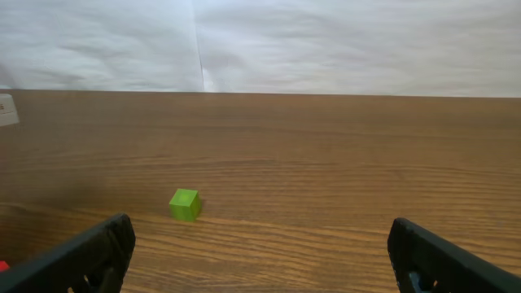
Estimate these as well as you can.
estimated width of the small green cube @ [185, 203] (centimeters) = 4
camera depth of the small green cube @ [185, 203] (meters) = 0.31
